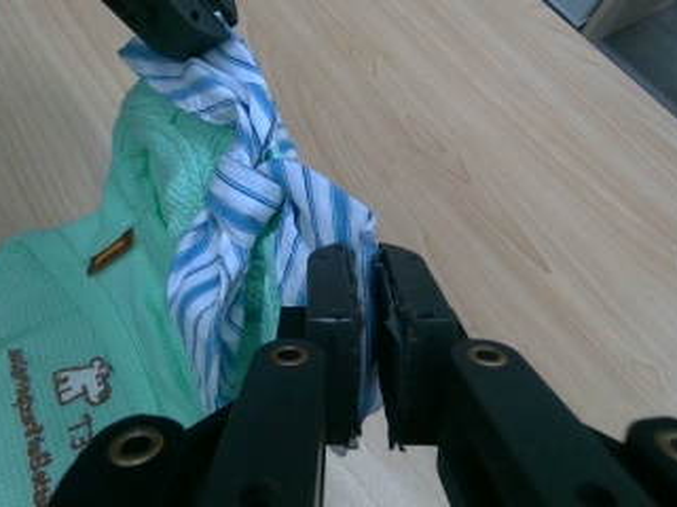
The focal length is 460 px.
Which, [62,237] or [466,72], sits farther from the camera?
[466,72]

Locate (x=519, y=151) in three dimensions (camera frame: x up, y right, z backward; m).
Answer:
(0.068, 0.120, -0.309)

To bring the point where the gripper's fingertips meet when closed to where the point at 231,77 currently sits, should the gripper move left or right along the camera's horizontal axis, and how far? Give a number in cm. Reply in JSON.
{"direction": "left", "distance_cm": 3.5}

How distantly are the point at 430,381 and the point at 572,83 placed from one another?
34.9 centimetres

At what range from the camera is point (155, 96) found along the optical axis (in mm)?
137

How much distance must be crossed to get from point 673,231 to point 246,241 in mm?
306

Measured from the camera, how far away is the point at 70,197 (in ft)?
0.79

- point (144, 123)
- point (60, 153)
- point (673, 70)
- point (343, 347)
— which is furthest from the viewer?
point (673, 70)

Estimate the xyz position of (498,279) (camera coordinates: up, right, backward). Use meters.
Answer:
(-0.015, 0.090, -0.262)

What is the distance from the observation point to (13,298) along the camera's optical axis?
21.1cm

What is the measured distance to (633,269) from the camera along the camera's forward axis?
0.28 meters

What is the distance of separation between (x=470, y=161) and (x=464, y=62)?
9.2 cm

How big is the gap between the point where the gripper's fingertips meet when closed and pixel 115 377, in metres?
0.15

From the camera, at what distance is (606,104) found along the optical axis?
344mm

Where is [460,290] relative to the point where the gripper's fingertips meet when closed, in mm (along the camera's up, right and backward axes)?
(-14, 61, -142)

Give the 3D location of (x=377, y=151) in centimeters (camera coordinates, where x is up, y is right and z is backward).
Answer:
(6.4, 2.4, -28.8)

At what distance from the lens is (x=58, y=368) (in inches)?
7.91

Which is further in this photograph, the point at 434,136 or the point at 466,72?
the point at 466,72

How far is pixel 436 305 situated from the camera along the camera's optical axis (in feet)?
0.26

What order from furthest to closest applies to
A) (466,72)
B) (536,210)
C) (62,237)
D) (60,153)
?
(466,72) → (536,210) → (60,153) → (62,237)

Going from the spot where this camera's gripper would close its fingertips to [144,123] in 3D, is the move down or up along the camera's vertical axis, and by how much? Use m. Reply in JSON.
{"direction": "up", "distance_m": 0.046}

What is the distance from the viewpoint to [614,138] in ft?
1.08

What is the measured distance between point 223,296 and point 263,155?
0.120ft

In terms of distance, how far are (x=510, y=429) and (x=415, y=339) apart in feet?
0.07

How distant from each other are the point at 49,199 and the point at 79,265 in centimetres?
4.4

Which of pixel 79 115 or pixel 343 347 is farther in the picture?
pixel 79 115

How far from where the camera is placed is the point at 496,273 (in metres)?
0.26
